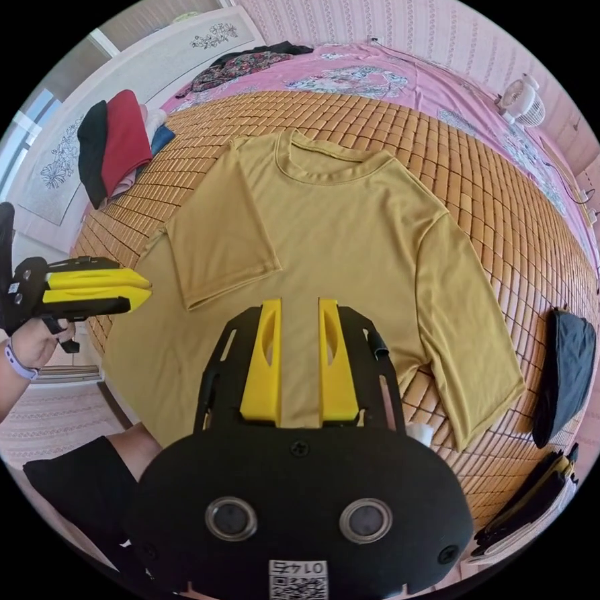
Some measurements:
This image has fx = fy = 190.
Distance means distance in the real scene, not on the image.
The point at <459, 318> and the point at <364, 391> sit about 19.9 cm from each other.
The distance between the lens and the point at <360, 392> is 6.3 cm.
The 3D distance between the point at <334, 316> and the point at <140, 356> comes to 33.6 cm.
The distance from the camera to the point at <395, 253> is 20.4 cm.
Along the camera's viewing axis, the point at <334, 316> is 9.8 cm out.
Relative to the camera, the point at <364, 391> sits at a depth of 6.3 cm.
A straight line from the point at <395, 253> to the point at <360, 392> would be 19.0 cm long.
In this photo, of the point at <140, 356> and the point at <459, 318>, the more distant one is the point at <140, 356>.
